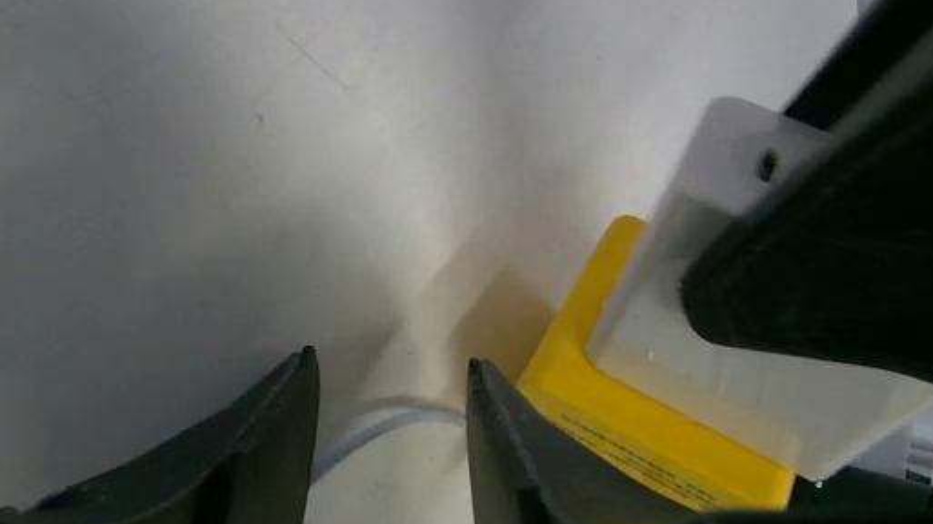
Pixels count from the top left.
**Which one is less far from the gripper tips: the white charger block at pixel 808,413 or the yellow plastic block at pixel 666,450?**
The yellow plastic block

